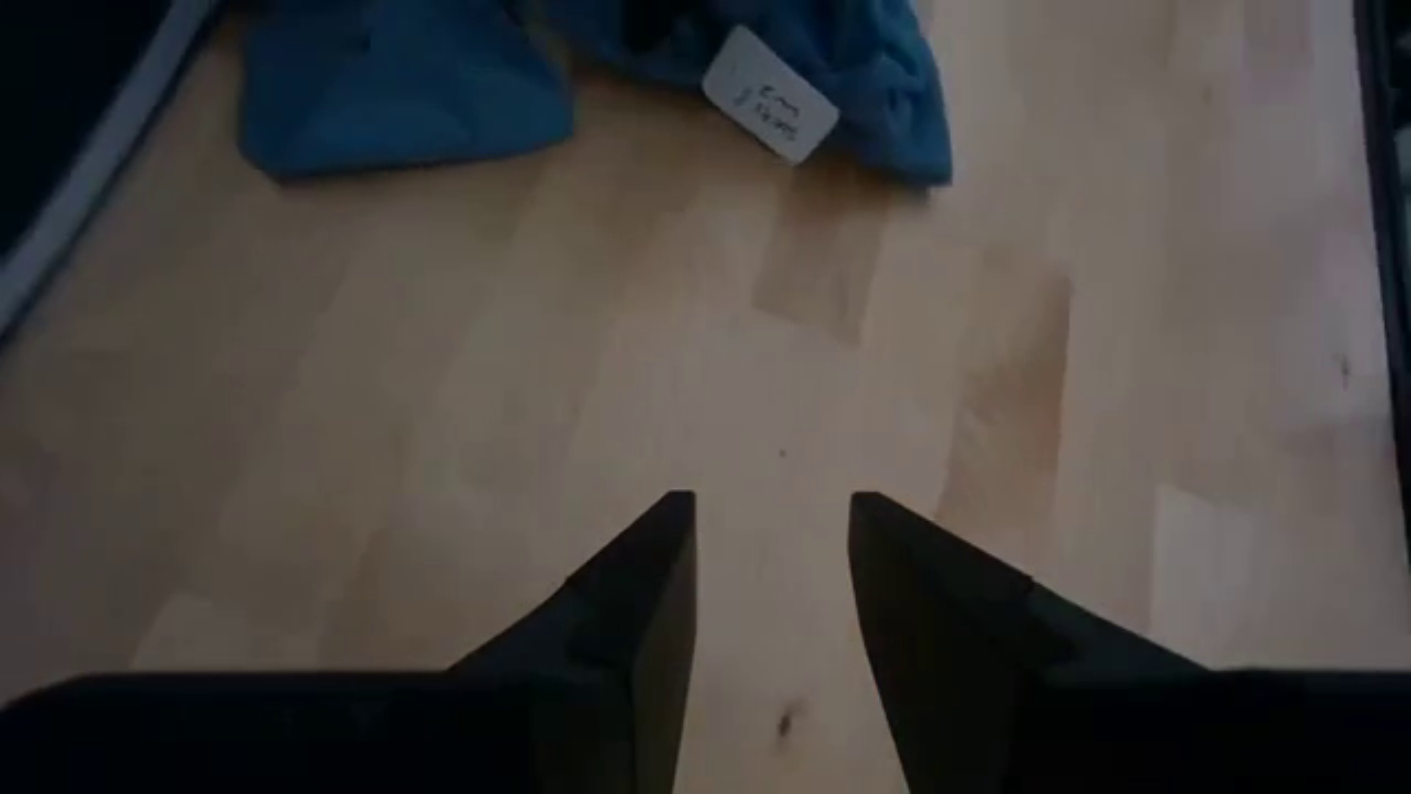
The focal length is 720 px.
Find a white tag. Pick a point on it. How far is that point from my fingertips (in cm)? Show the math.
Where the fingertips would meet: pixel (776, 528), depth ≈ 11.0 cm
White tag: pixel (770, 100), depth ≈ 26.4 cm
Forward = object depth - fingertip depth = 26.4 - 11.0 = 15.4 cm
Right of the fingertips ≈ 1.2 cm
Down from the fingertips ≈ -13.2 cm
Straight-line distance = sqrt(forward^2 + right^2 + down^2) = sqrt(15.4^2 + 1.2^2 + (-13.2)^2) = 20.3 cm
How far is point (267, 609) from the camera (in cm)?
19.6
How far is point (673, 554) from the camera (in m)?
0.082
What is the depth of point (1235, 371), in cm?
30.2
